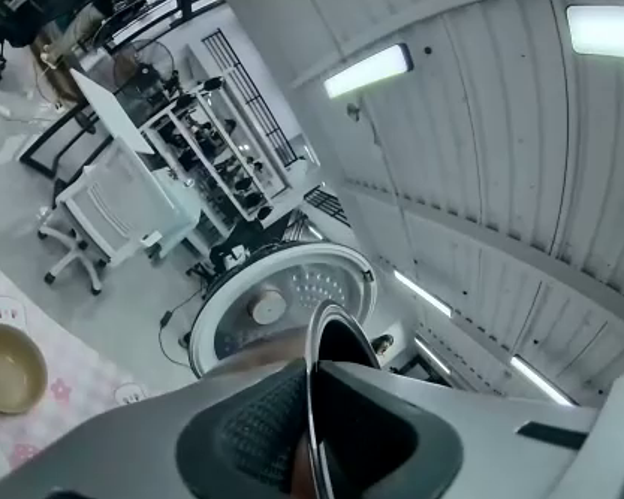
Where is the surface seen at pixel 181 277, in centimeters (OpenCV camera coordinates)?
(-149.1, 31.7, 237.8)

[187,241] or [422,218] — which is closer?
[422,218]

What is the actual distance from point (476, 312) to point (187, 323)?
374.9 centimetres

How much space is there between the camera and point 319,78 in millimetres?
2609

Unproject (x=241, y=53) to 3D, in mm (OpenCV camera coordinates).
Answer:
(-1116, -3189, 2904)

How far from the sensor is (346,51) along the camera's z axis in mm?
1705

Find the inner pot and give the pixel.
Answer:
(346,347)

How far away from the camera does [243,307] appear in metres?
0.24

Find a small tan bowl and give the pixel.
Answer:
(6, 368)

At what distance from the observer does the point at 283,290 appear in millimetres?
261

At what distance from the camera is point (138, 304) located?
1477 millimetres

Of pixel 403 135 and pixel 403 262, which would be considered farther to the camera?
pixel 403 262

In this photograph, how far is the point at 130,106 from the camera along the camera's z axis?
2.31 metres

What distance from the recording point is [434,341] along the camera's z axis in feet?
13.72

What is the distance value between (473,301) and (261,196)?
3.42 m

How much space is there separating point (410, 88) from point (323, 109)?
67.00 inches

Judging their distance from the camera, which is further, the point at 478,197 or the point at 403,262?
the point at 403,262

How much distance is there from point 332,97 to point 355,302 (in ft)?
8.19

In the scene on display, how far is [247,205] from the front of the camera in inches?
126.29
